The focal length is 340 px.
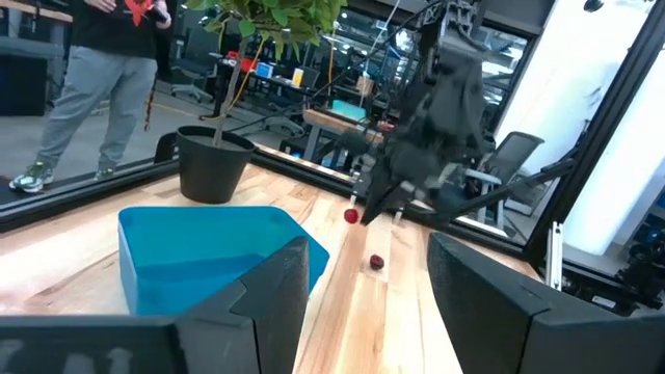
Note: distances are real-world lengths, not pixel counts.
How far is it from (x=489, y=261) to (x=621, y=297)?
92.1cm

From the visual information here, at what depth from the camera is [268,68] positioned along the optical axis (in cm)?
410.4

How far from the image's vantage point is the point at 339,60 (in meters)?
4.32

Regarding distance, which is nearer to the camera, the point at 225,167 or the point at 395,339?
the point at 395,339

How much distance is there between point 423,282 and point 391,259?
0.216ft

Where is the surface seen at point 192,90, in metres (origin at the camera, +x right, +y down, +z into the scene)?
(-2.022, -1.407, 4.729)

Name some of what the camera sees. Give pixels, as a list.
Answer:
- small red fruit [351, 216]

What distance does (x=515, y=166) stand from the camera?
8.176 ft

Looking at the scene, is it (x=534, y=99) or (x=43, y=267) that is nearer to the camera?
(x=43, y=267)

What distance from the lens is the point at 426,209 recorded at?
814 mm

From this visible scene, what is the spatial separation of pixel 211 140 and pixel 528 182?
2.127 feet

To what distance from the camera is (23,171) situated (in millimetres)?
1974

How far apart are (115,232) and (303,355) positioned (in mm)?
271

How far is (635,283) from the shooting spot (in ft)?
2.48

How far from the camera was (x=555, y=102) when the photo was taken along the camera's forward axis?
12.817 feet

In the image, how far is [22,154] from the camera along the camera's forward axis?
2.16 meters

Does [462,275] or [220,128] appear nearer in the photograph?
[462,275]

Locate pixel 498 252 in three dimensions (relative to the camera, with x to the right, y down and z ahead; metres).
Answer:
(0.372, 0.143, 0.767)
